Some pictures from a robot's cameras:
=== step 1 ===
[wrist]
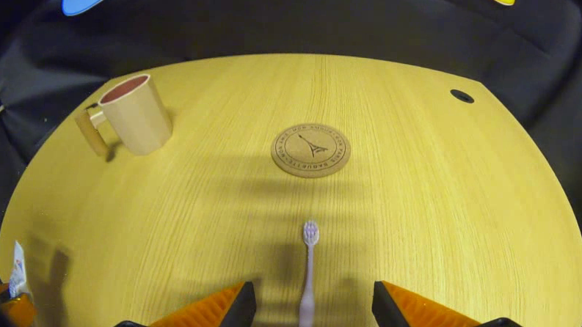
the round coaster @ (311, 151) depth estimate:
0.275 m
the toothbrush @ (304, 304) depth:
0.146 m
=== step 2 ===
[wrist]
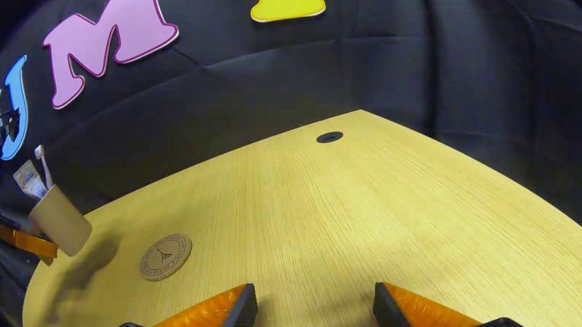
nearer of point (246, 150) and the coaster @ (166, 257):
The coaster @ (166, 257)
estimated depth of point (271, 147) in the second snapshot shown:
0.504 m
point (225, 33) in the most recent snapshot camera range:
0.409 m
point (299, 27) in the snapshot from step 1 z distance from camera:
0.428 m
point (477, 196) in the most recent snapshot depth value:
0.184 m
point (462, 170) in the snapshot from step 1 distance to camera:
0.243 m
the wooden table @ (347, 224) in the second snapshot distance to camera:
0.217 m
